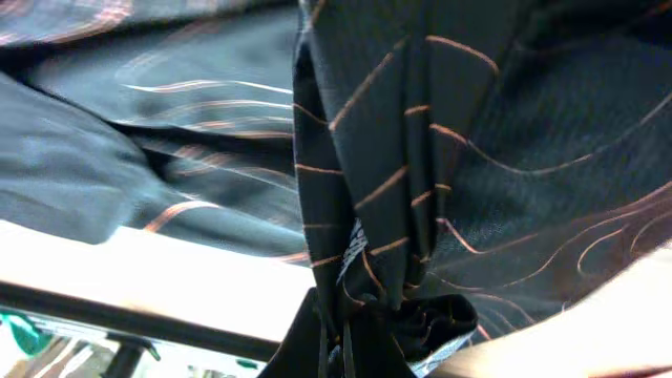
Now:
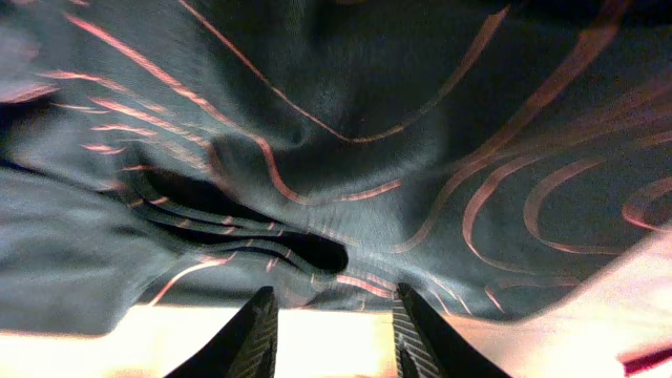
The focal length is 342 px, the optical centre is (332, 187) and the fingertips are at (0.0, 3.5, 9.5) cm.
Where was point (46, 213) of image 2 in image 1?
[66, 132]
